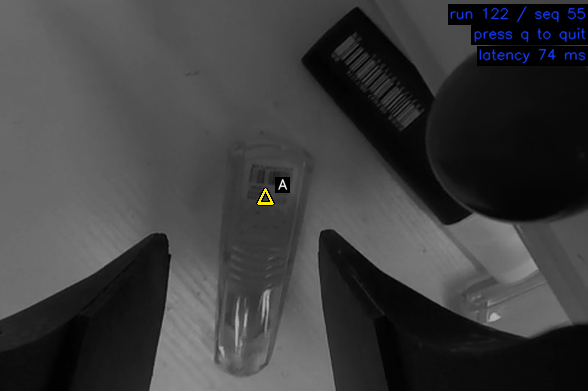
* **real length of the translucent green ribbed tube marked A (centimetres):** 8.6
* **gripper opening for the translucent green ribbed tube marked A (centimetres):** 2.5
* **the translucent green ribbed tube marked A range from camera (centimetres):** 14.9
